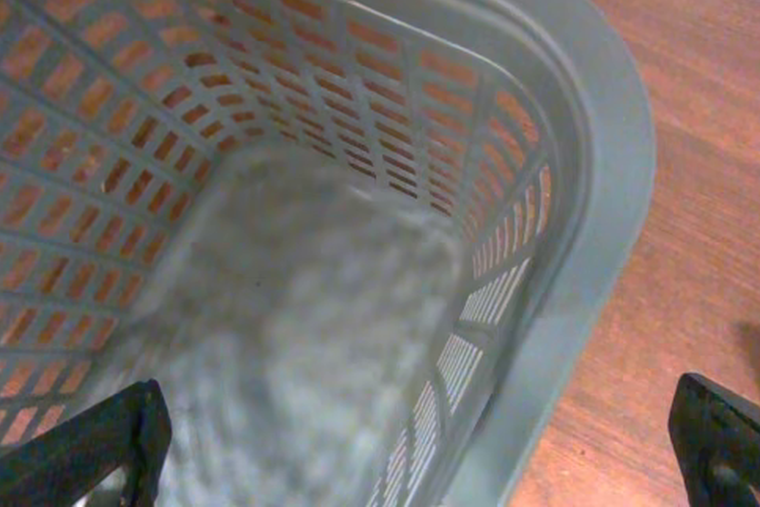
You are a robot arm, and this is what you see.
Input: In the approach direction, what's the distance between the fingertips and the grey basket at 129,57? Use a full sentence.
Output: The forward offset of the grey basket at 129,57 from the gripper's fingertips along the approach axis is 247 mm.
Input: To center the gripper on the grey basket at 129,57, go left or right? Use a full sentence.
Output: From the hand's current position, the grey basket at 129,57 is to the left.
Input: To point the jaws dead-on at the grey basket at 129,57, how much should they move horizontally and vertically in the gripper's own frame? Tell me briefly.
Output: Move the gripper 177 mm left and 28 mm up.
